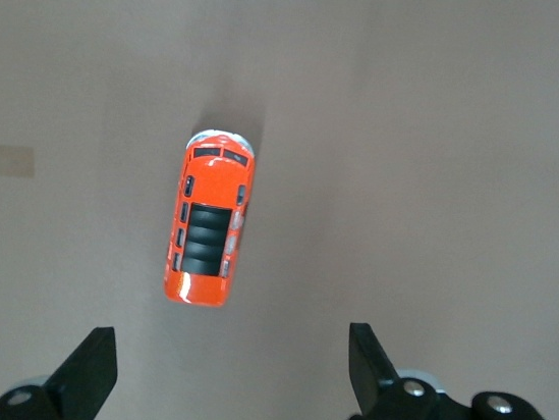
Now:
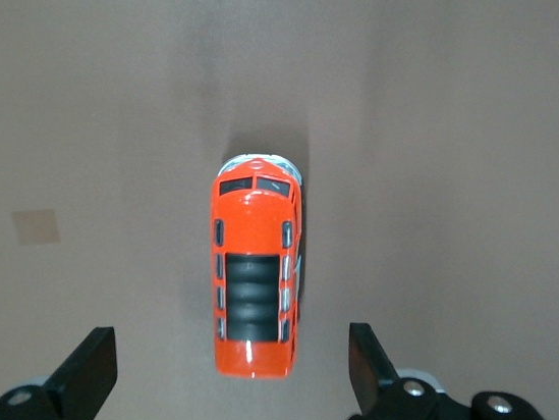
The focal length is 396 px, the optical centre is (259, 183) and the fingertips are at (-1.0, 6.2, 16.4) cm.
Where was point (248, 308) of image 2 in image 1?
[200, 247]
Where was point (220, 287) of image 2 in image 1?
[182, 229]
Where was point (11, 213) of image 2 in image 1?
out of view
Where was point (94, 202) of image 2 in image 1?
[73, 147]
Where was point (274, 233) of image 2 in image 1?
[231, 193]
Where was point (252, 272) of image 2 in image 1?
[208, 220]
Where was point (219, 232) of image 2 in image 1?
[189, 186]
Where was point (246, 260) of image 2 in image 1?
[206, 210]
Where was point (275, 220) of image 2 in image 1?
[233, 183]
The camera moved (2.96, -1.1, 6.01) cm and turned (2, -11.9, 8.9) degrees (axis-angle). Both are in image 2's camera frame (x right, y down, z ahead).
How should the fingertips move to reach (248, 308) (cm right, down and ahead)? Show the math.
Match in image 1: (200, 247)
Lens distortion: small
Corrected for the turn = (200, 247) rotated by (-2, 11.9, -8.9) degrees = (294, 263)
Disparity in x = 294 - 248 = 46 px
Pixels from centre = 294 - 259 = 35 px
Depth = (focal length × move right - pixels from centre × move ahead) / disparity = (396 × 2.96 - 35 × 6.01) / 46 = (1172.16 - 210.35) / 46 = 961.81 / 46 = 20.9 cm
Right of the camera = (x - centre x) × depth / focal length = (248 - 259) × 20.9 / 396 = -0.6 cm
Down from the camera = (y - centre y) × depth / focal length = (308 - 183) × 20.9 / 396 = 6.6 cm
Offset = (right, down, depth) - fingertips = (-0.6, 6.6, 20.9) - (-1.0, 6.2, 16.4) = (0.4, 0.4, 4.5) cm
Is that point where the fingertips would close? no
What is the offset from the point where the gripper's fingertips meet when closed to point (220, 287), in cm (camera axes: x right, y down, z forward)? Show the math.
Match in image 1: (182, 229)
Lens distortion: small
Corrected for the turn = (182, 229) rotated by (-2, 11.9, -8.9) degrees = (274, 247)
Disparity in x = 274 - 220 = 54 px
Pixels from centre = 274 - 259 = 15 px
Depth = (focal length × move right - pixels from centre × move ahead) / disparity = (396 × 2.96 - 15 × 6.01) / 54 = (1172.16 - 90.15) / 54 = 1082.01 / 54 = 20.0 cm
Right of the camera = (x - centre x) × depth / focal length = (220 - 259) × 20.0 / 396 = -2.0 cm
Down from the camera = (y - centre y) × depth / focal length = (287 - 183) × 20.0 / 396 = 5.3 cm
Offset = (right, down, depth) - fingertips = (-2.0, 5.3, 20.0) - (-1.0, 6.2, 16.4) = (-1.0, -0.9, 3.6) cm
Is that point where the fingertips would close? no
